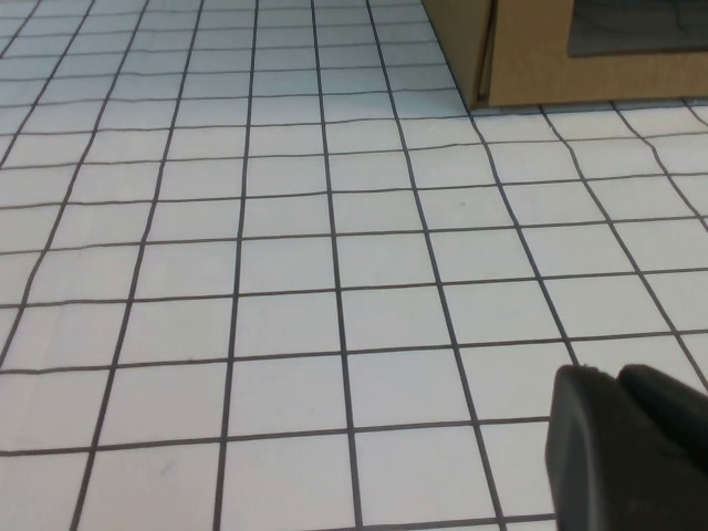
Relative to the camera, pixel (44,170) sits at a depth of 38.1 cm.
Along the camera's viewing axis, pixel (396,23) is 53.7 cm out.
From where the picture was taken, pixel (350,145) is about 40.2 cm away.
Between pixel (61,458) and pixel (688,425), the nearer to the camera turns out to be pixel (688,425).
Relative to the camera, pixel (27,79) sits at a depth of 46.6 cm.
Measured from the camera, pixel (418,45) is 50.6 cm away.
